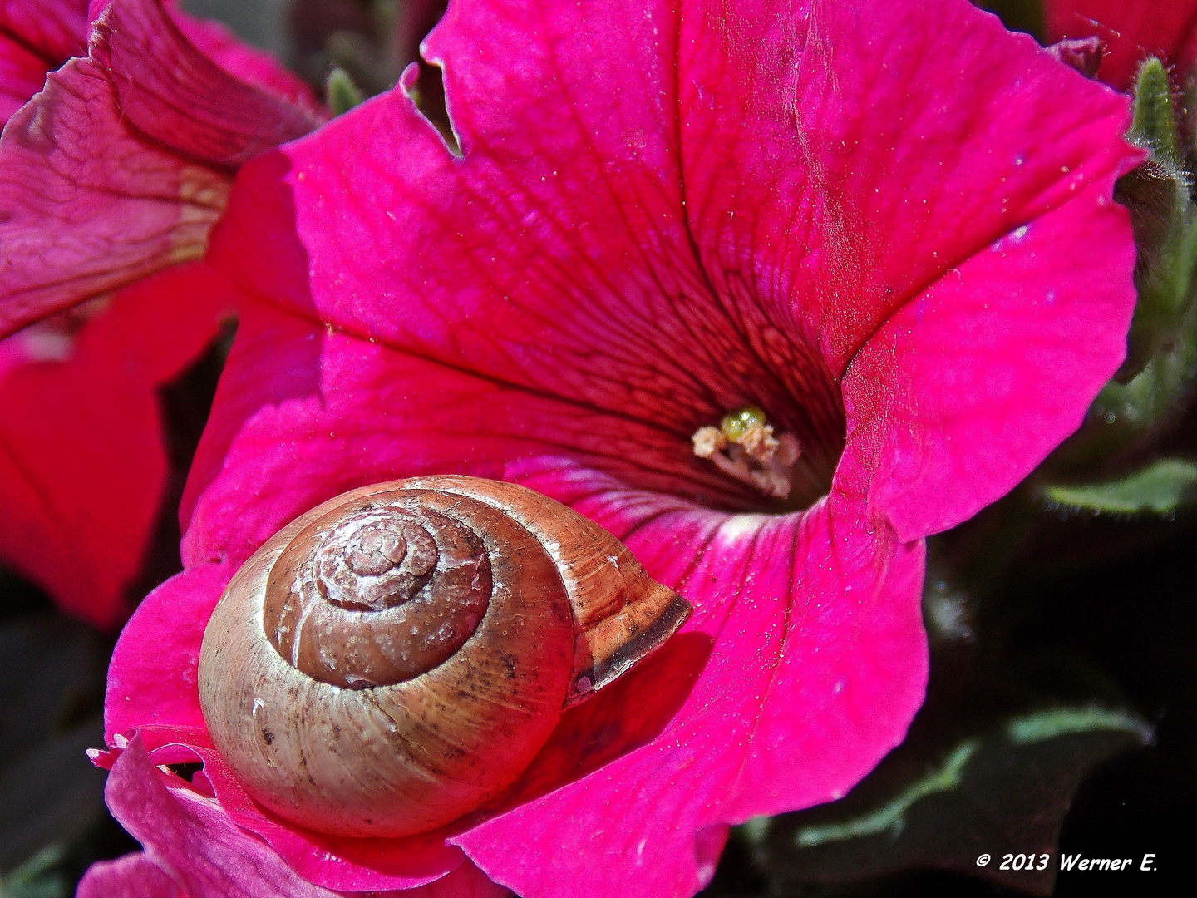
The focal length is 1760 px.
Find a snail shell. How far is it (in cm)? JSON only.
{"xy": [418, 649], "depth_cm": 7.5}
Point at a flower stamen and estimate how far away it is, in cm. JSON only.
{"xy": [751, 451], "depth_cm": 9.5}
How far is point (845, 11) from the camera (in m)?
0.07
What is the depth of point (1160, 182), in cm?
8.2
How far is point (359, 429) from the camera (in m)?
0.09
